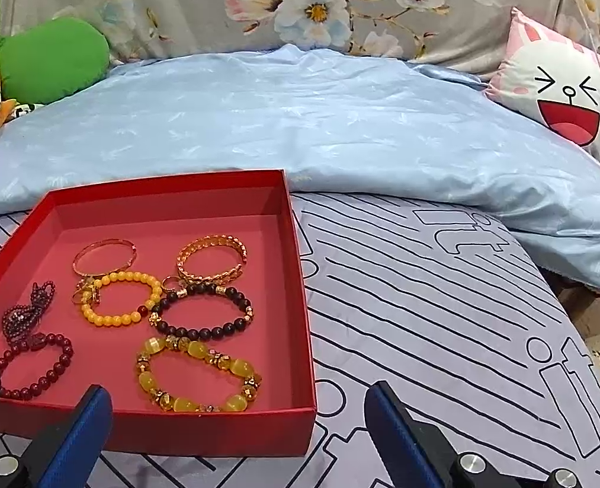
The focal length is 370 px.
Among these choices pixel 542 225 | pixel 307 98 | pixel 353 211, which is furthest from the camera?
pixel 307 98

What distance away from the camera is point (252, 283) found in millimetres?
275

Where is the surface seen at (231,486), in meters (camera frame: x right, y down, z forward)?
(-0.030, 0.120, 0.151)

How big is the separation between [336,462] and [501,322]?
173 mm

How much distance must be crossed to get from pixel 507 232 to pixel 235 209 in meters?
0.31

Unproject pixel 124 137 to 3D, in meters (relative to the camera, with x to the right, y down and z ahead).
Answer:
(-0.237, -0.156, 0.458)

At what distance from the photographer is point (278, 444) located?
0.510 feet

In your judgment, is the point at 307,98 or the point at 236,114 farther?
the point at 307,98

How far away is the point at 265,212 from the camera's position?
35.4cm

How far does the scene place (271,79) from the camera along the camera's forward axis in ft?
2.52

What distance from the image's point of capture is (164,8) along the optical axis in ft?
2.82

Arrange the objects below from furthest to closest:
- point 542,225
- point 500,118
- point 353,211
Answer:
point 500,118, point 542,225, point 353,211

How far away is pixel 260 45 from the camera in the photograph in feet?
3.26

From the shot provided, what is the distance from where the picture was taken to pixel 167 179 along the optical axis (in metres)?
0.32

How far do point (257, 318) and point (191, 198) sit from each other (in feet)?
0.49

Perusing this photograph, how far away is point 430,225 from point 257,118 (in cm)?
29.2

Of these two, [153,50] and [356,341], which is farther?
[153,50]

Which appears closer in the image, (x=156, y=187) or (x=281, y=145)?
(x=156, y=187)

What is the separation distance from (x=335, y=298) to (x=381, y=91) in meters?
0.59

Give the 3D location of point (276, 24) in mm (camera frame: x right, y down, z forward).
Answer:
(-40, -652, 950)

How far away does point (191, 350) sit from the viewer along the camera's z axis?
0.21 metres

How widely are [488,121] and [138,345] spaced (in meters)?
0.75

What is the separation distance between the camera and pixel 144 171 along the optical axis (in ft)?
1.21
